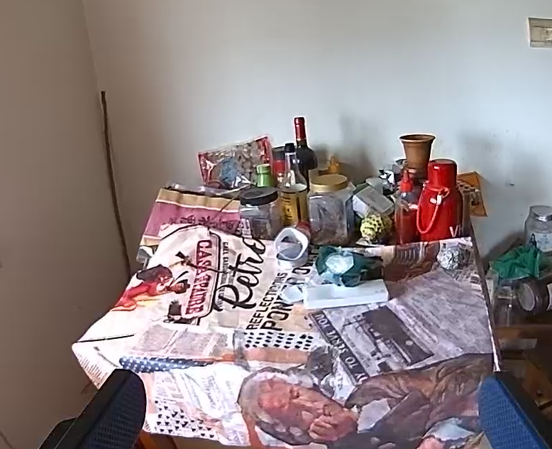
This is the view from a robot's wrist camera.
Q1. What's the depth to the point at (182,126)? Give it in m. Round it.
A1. approx. 1.35 m

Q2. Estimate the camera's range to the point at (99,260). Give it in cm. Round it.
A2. approx. 145 cm

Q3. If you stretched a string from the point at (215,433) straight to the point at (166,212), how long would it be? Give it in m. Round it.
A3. approx. 0.60 m

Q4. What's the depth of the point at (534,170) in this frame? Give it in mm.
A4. approx. 1092 mm

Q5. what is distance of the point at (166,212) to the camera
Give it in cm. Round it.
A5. approx. 113 cm

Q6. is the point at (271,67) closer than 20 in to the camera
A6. nope

